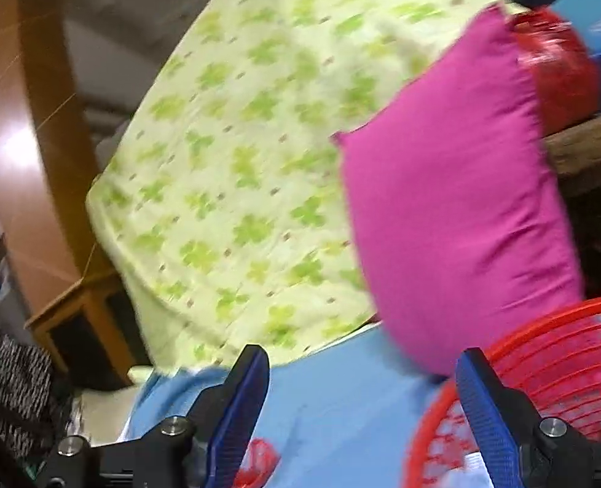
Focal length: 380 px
- red wrapper in view: yes
- magenta pillow pixel: <456, 199>
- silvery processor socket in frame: no
